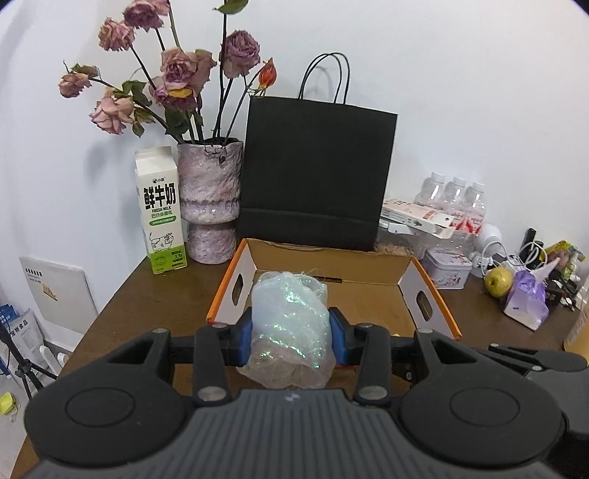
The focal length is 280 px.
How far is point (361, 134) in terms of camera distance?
0.421 m

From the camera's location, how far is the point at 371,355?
0.264 feet

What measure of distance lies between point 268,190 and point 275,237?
0.090 m

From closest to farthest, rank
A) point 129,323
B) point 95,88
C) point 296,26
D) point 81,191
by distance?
1. point 129,323
2. point 296,26
3. point 95,88
4. point 81,191

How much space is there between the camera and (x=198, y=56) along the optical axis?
0.300 m

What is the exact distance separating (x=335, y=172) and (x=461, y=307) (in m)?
0.369

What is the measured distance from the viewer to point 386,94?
48.5 cm

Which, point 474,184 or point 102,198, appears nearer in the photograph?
point 474,184

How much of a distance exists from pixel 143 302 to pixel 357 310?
0.369 meters

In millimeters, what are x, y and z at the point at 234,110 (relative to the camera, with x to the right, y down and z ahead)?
(-120, -277, 506)

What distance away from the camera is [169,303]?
422 mm

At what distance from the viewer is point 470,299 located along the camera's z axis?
0.500 m

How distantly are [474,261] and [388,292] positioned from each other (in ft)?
0.994

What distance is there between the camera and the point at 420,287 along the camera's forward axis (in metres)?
0.441

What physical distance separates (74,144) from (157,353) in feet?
2.518

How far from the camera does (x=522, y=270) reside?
0.495 m

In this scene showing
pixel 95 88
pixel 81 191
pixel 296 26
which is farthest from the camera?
pixel 81 191

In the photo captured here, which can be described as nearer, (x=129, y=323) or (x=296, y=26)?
(x=129, y=323)

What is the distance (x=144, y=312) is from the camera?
1.287 feet

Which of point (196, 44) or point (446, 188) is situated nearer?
point (196, 44)

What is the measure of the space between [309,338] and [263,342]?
21 millimetres

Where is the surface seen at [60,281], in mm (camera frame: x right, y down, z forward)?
(-834, 127, 713)

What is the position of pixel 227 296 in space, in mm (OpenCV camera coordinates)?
(-91, 71, 369)
